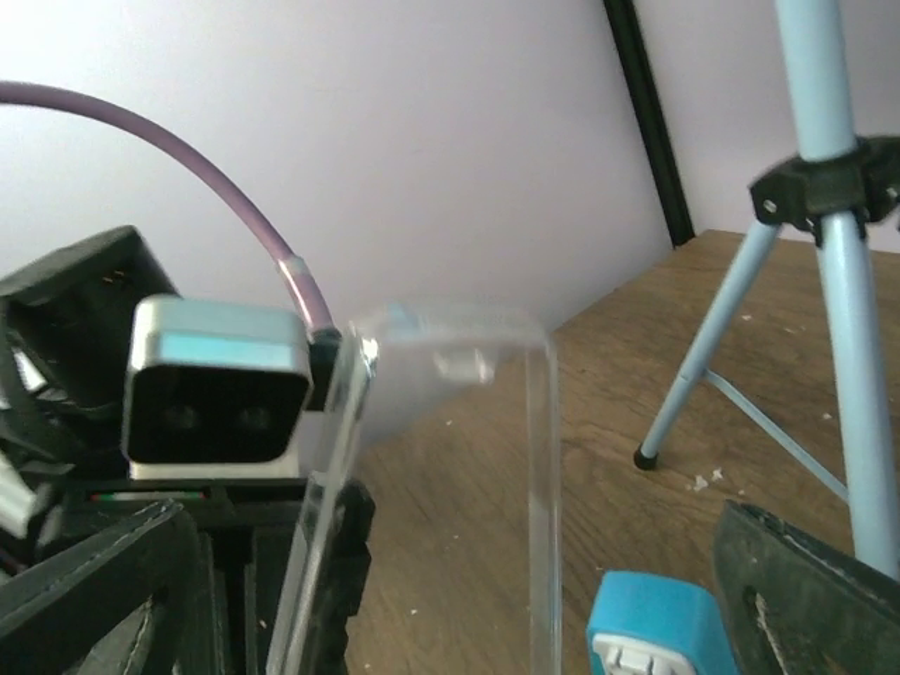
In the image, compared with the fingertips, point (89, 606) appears lower.
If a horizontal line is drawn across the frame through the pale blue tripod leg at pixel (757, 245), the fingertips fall below it.
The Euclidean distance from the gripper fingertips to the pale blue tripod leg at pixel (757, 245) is 24 cm.
